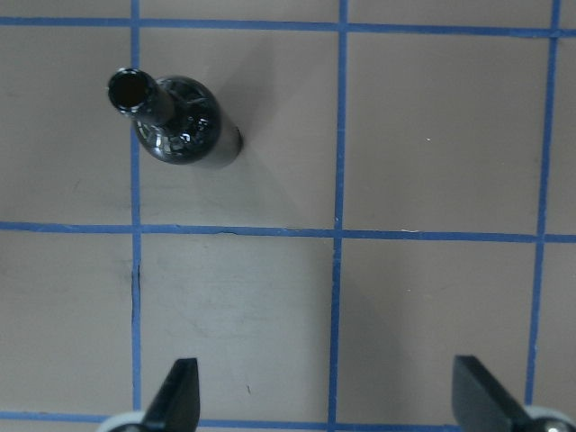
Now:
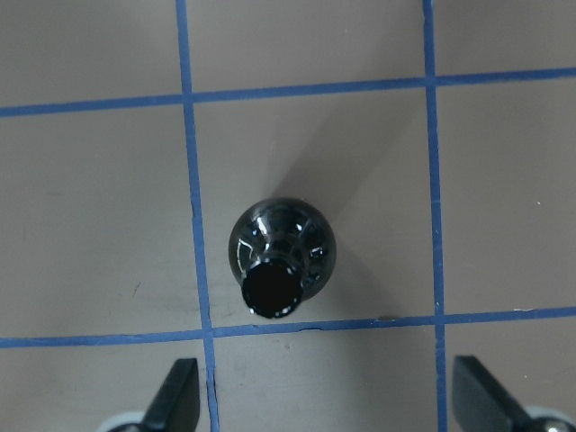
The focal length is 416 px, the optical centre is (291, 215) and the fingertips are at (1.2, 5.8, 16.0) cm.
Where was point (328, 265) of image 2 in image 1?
[211, 134]
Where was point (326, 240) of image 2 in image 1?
[215, 119]
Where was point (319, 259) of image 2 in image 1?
[203, 129]
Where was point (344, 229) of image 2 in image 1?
[261, 147]
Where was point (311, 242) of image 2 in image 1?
[199, 112]
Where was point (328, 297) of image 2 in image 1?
[242, 204]
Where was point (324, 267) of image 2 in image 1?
[208, 135]
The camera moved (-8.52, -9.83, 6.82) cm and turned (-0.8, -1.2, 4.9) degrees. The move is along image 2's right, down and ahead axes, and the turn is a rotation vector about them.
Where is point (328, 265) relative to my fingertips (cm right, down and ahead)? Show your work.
Same point in image 1: (211, 134)
Lens distortion: small
Without the rotation = (211, 134) rotated by (0.8, 1.2, -4.9) degrees = (213, 135)
Shift in y = 135 − 265 = -130 px
Pixels from centre = 135 − 215 = -80 px
Depth = (focal length × move down − pixels from centre × move ahead) ÷ shift = (416 × (-9.83) − (-80) × 6.82) ÷ (-130) = (-4089.28 − (-545.6)) ÷ (-130) = -3543.68 ÷ (-130) = 27.3 cm
Right of the camera = (x − centre x) × depth ÷ focal length = (328 − 291) × 27.3 ÷ 416 = 2.4 cm
Down from the camera = (y − centre y) × depth ÷ focal length = (265 − 215) × 27.3 ÷ 416 = 3.3 cm
Offset = (right, down, depth) − fingertips = (2.4, 3.3, 27.3) − (1.2, 5.8, 16.0) = (1.2, -2.5, 11.3) cm
Would closing now pinch that exact spot? no
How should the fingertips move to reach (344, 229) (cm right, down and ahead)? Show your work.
Same point in image 1: (261, 147)
Lens distortion: small
Without the rotation = (261, 147) rotated by (0.8, 1.2, -4.9) degrees = (264, 144)
Shift in y = 144 − 229 = -85 px
Pixels from centre = 144 − 215 = -71 px
Depth = (focal length × move down − pixels from centre × move ahead) ÷ shift = (416 × (-9.83) − (-71) × 6.82) ÷ (-85) = (-4089.28 − (-484.22)) ÷ (-85) = -3605.06 ÷ (-85) = 42.4 cm
Right of the camera = (x − centre x) × depth ÷ focal length = (344 − 291) × 42.4 ÷ 416 = 5.4 cm
Down from the camera = (y − centre y) × depth ÷ focal length = (229 − 215) × 42.4 ÷ 416 = 1.4 cm
Offset = (right, down, depth) − fingertips = (5.4, 1.4, 42.4) − (1.2, 5.8, 16.0) = (4.2, -4.4, 26.4) cm
Would closing now pinch that exact spot? no
